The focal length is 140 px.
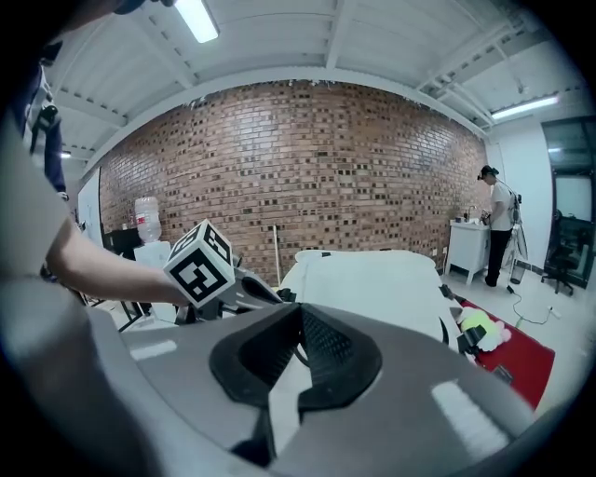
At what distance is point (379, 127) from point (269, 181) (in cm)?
128.8

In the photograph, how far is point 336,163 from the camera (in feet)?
3.980

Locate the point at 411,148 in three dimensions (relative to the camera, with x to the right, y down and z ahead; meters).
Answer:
(1.241, -0.988, 1.213)

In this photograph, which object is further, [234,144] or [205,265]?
[234,144]

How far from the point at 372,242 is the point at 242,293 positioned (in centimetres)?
144.3

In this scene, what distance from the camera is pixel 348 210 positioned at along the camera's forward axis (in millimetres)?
1299

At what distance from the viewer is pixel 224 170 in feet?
3.792

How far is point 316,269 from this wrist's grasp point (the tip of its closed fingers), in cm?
23.8

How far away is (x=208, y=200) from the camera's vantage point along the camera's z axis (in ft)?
3.903

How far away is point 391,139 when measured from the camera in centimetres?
118.7

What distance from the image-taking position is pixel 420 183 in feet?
4.232

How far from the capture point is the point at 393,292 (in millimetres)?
226

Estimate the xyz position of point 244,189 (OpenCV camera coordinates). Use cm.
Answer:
(-52.7, -41.9, 120.2)

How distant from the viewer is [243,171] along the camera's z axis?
117.2cm

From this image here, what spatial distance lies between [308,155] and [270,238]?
85.4cm

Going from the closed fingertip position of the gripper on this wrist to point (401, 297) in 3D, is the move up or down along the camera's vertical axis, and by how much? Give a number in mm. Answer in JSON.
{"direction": "down", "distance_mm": 59}

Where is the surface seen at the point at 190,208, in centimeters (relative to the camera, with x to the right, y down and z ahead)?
(-111.9, -27.2, 118.5)

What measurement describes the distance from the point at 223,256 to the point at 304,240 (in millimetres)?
1161

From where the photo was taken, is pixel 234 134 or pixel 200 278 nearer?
pixel 200 278

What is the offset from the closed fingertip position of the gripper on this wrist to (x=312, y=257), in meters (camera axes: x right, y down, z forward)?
(0.036, 0.009, 0.279)

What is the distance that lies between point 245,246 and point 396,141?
1935 millimetres

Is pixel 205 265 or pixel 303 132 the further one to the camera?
pixel 303 132

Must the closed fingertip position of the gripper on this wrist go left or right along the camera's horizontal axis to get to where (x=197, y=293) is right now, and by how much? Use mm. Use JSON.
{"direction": "left", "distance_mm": 122}

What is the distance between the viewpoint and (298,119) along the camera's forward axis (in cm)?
111.4
